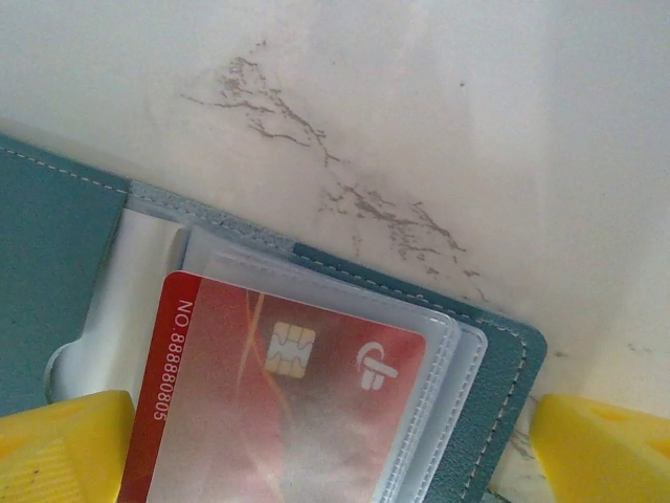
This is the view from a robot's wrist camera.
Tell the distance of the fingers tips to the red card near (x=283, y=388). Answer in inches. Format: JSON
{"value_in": 0.7}
